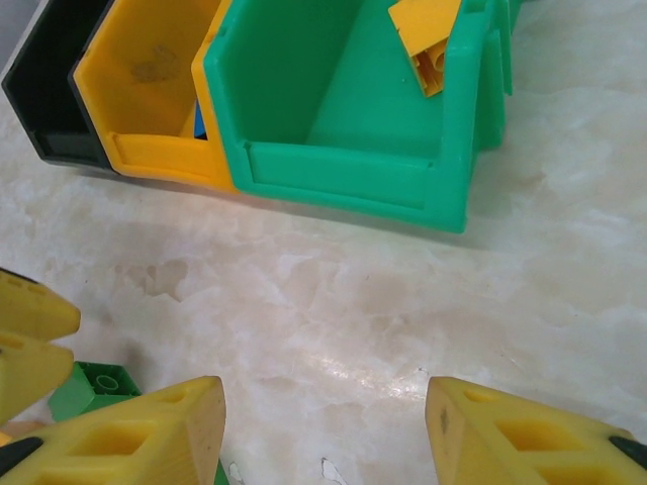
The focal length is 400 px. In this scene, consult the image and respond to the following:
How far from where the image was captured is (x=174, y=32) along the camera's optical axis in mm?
283

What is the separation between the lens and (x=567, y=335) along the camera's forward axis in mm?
149

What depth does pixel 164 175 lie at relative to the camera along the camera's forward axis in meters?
0.25

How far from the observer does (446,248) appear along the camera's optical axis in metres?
0.18

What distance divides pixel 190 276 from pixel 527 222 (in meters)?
0.19

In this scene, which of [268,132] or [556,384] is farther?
[268,132]

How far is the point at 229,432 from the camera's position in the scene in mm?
201

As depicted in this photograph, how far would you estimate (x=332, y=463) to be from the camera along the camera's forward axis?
172 mm

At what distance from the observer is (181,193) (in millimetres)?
286

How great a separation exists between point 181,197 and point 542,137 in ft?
0.75

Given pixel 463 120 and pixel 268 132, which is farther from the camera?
pixel 268 132

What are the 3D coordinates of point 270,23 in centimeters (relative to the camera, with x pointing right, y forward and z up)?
(-2.6, 19.5, 11.0)

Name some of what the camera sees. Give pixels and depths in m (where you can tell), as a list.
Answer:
- green bin [355,152]
- green lego [97,389]: 0.224 m

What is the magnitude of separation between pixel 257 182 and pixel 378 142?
6.9cm

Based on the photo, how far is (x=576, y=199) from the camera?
0.16 metres

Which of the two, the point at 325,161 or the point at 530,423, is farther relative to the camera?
the point at 325,161

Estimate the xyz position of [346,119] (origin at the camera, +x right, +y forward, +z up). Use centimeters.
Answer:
(1.3, 23.2, 7.4)

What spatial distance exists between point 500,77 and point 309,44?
12.3 centimetres
